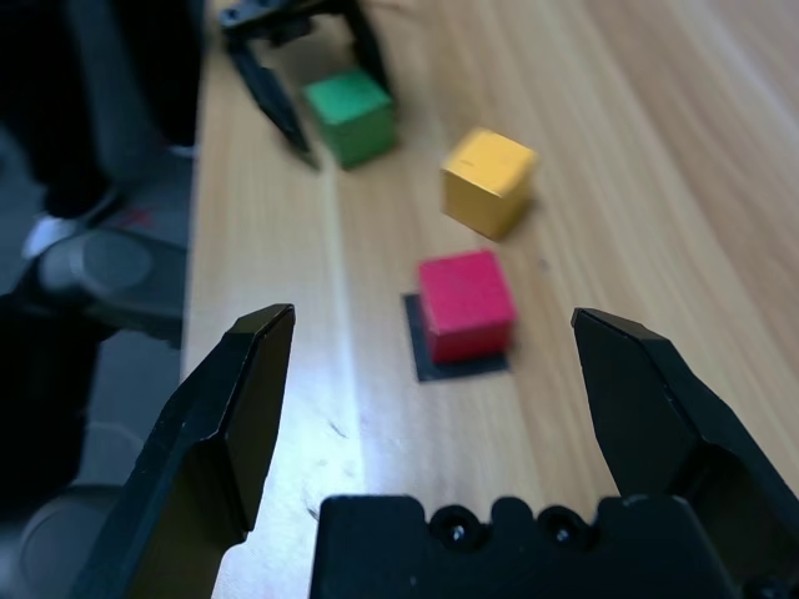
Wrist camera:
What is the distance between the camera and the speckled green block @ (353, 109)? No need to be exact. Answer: Depth: 0.31 metres.
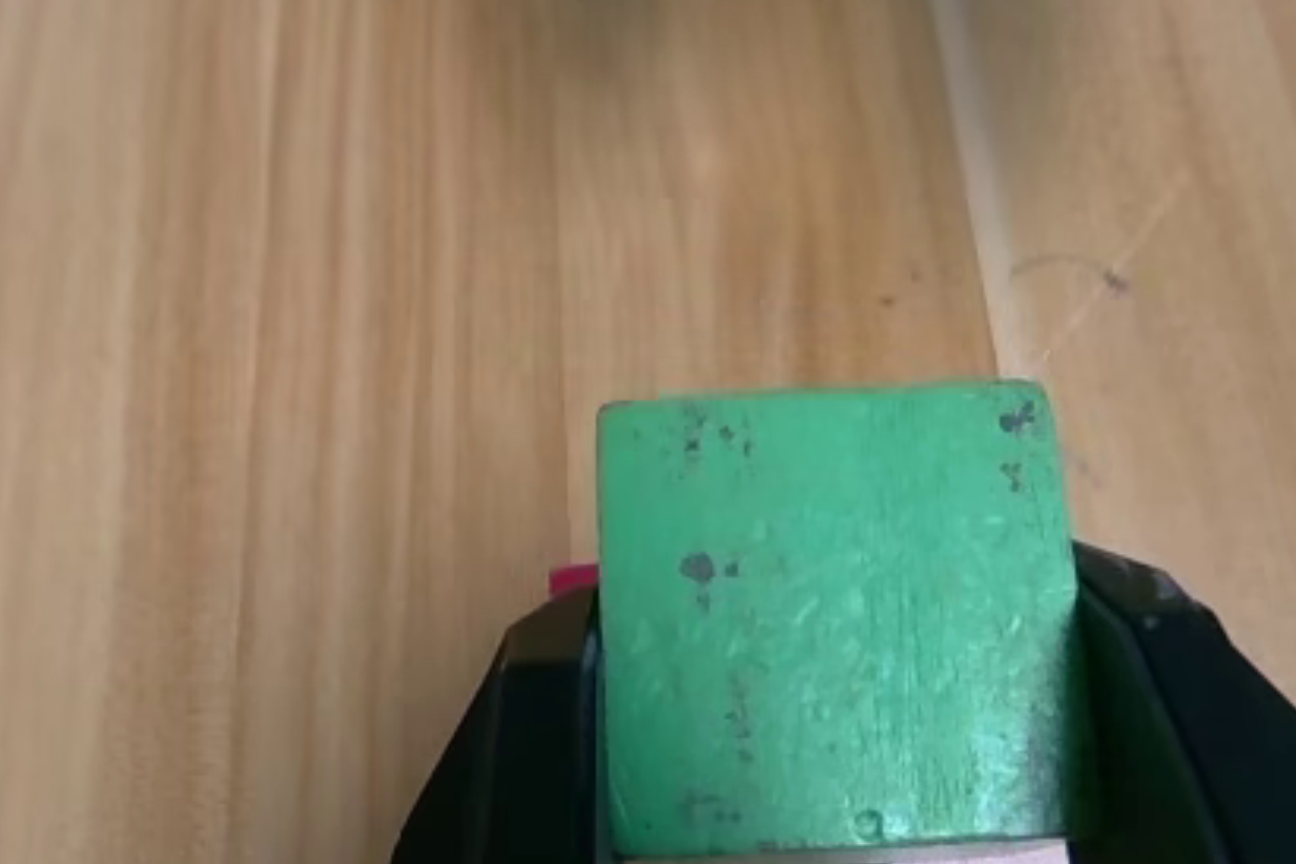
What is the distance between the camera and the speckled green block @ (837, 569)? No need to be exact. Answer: Depth: 0.11 metres.
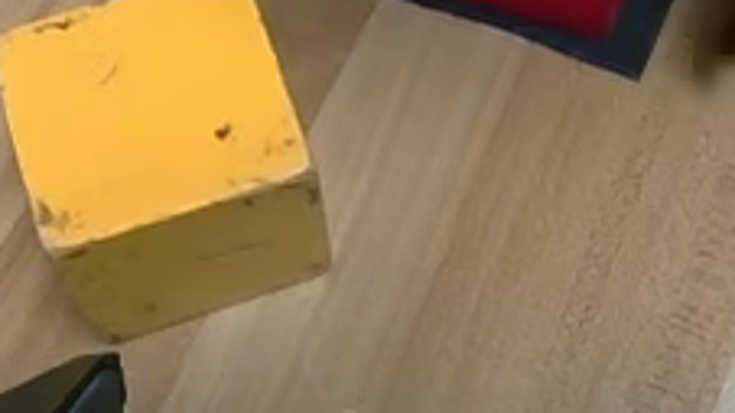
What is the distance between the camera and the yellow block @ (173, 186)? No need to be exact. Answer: Depth: 0.18 metres.
